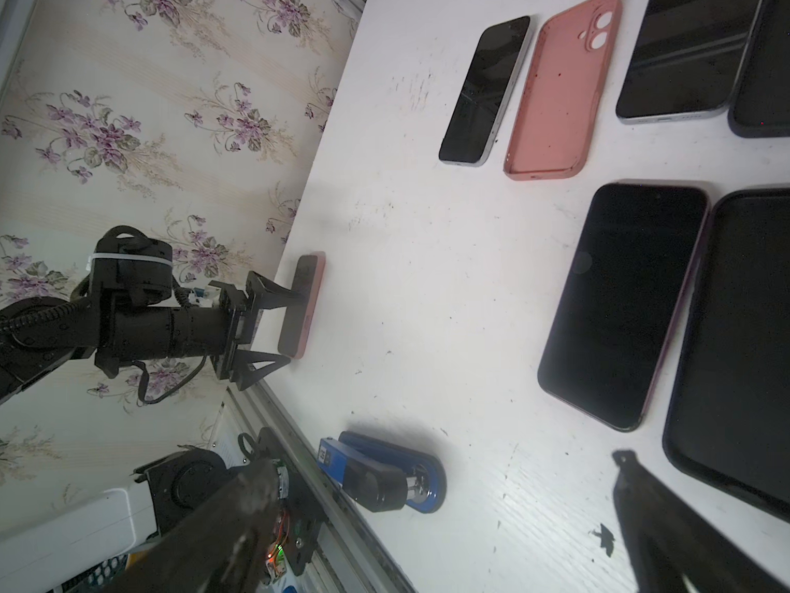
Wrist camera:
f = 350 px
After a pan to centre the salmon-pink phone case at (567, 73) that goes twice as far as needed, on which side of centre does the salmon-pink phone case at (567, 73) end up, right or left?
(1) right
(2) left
2
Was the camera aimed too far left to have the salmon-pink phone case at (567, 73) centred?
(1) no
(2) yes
2
